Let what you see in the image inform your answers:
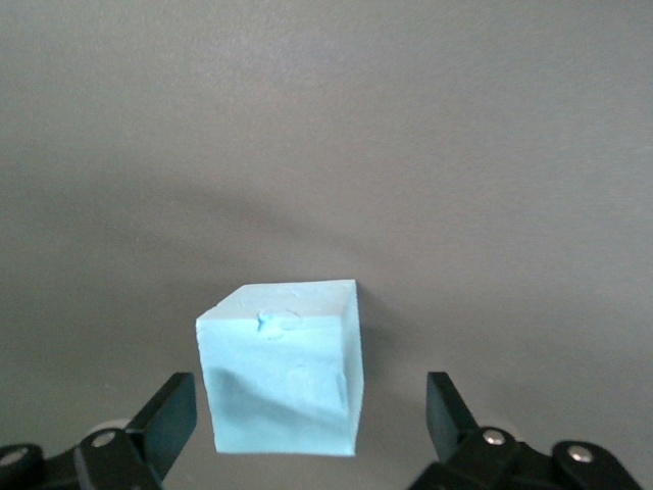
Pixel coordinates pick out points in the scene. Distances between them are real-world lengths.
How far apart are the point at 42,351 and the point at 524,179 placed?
11.39 inches

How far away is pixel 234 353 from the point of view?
0.512ft

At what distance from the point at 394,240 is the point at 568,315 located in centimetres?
9.4

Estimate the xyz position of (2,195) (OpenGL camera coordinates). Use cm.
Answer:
(-18.7, 2.9, -22.4)

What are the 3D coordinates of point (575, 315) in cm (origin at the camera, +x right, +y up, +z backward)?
(12.2, -3.4, -19.4)

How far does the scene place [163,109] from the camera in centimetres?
20.4

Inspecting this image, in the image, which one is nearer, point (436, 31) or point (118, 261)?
point (436, 31)

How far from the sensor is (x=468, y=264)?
19.7cm

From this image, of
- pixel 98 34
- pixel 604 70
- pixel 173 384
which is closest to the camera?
pixel 173 384

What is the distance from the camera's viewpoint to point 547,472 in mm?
98

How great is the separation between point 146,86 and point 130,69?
1.2 centimetres

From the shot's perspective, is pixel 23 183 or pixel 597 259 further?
pixel 23 183

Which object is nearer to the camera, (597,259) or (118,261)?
(597,259)

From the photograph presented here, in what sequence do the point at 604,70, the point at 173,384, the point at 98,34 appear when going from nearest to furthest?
the point at 173,384 < the point at 604,70 < the point at 98,34

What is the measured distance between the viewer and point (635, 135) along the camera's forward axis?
6.97 inches

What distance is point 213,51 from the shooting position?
0.20 meters

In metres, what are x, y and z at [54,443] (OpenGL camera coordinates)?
(-0.175, -0.125, -0.249)

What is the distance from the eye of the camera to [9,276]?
0.23m

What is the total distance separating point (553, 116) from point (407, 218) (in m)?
0.08

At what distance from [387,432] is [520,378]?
0.253 feet

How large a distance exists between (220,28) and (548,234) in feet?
0.62

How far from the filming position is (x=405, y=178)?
0.19m

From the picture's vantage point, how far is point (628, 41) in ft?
0.56
